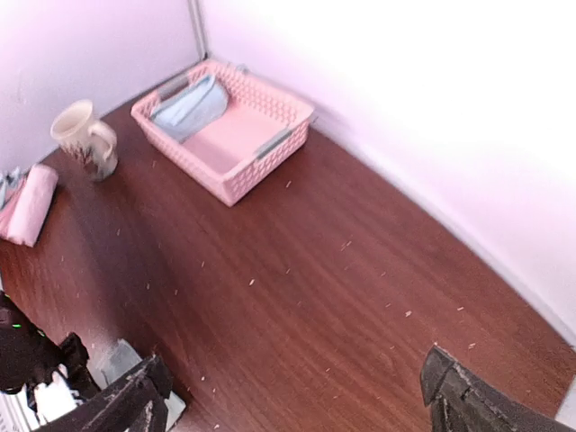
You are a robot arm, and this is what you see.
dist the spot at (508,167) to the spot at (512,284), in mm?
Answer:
About 197 mm.
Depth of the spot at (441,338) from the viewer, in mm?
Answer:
Approximately 353 mm.
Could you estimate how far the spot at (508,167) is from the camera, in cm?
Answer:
34.7 cm from the camera.
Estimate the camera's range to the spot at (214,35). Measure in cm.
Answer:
Maybe 72.6 cm.
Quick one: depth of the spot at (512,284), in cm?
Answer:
40.0 cm or so.
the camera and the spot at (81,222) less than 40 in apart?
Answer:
Yes
